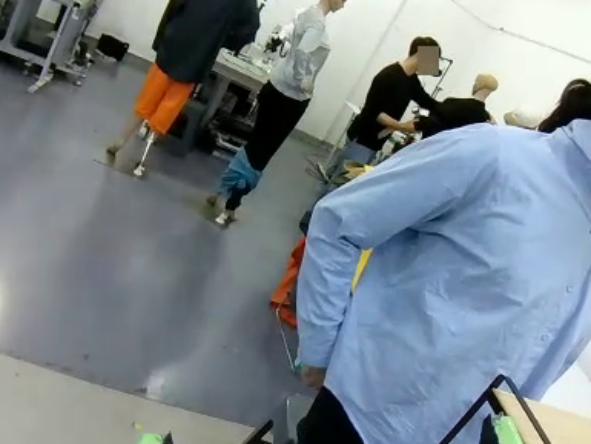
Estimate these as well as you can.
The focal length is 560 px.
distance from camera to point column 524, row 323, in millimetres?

In this image, the depth of point column 524, row 323 is roughly 747 mm.

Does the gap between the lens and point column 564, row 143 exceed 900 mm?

No

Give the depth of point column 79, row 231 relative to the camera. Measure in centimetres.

Point column 79, row 231 has a depth from the camera of 269.2 cm.

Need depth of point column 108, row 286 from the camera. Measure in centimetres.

The range from the camera to point column 108, row 286 is 243.1 cm.

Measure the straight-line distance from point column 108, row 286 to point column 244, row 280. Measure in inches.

Measured in 3D, the distance from point column 108, row 286 to point column 244, row 280 is 34.0 in.

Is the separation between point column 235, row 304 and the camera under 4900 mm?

Yes

